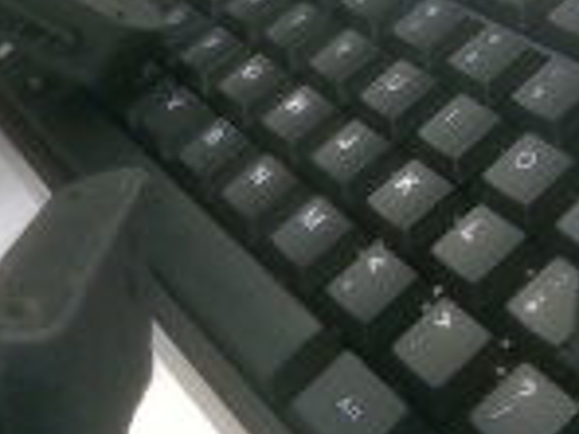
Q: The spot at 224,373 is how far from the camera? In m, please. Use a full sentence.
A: The spot at 224,373 is at a depth of 0.165 m.
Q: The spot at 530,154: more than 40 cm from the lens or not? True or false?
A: False
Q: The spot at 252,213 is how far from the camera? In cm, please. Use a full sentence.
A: Along the camera's viewing axis, the spot at 252,213 is 18.2 cm out.
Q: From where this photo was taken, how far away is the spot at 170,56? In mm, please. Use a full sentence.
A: The distance between the lens and the spot at 170,56 is 227 mm.
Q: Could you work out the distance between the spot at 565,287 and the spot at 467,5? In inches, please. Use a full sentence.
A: A string stretched from the spot at 565,287 to the spot at 467,5 would measure 3.4 in.
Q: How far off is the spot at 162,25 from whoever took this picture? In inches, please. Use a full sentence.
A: The z-distance from the camera to the spot at 162,25 is 8.7 in.
